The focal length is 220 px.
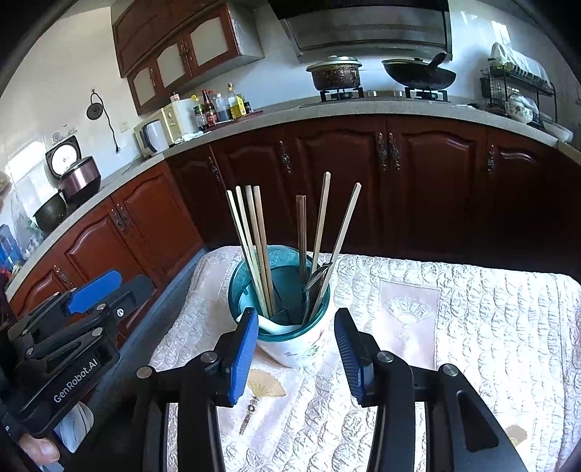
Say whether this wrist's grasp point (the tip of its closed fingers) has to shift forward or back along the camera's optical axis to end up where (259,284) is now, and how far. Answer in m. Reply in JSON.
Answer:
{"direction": "forward", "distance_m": 0.151}

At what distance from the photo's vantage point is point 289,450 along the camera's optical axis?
19.3cm

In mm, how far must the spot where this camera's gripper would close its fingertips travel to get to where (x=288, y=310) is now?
156

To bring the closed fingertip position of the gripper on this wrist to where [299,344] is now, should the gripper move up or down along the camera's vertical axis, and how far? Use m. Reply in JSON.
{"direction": "down", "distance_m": 0.055}

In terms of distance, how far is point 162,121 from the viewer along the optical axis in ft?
3.572

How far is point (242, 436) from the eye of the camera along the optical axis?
21.8 centimetres

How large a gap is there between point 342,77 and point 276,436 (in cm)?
113.7

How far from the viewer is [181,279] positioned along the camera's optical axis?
4.483ft

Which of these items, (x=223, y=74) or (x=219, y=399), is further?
(x=223, y=74)

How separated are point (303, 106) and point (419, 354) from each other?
0.922 meters

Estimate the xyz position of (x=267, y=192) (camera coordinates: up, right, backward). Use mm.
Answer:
(316, -126, -1054)

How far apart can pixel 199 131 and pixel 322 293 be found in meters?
1.330

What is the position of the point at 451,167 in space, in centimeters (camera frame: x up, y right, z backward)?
(34.1, 59.9, -64.3)

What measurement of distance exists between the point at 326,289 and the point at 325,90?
98.1 cm

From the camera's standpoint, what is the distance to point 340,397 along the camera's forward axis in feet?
0.783

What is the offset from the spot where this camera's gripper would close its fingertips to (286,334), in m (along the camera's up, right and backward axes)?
(-0.042, -0.008, -0.091)

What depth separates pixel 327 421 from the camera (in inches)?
8.49

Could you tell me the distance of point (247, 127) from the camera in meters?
0.830

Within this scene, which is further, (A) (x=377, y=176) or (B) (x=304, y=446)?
(A) (x=377, y=176)

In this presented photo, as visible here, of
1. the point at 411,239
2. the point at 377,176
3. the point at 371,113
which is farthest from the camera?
the point at 411,239

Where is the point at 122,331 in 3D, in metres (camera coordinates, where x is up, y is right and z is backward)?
(-0.421, -0.974, -0.955)

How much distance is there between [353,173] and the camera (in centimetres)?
83.9

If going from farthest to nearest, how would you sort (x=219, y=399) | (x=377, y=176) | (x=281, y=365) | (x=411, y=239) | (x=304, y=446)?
(x=411, y=239)
(x=377, y=176)
(x=281, y=365)
(x=304, y=446)
(x=219, y=399)

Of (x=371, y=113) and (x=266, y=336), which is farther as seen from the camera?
(x=371, y=113)

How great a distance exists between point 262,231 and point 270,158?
2.489 feet

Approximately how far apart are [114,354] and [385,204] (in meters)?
0.973

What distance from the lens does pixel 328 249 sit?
3.855 ft
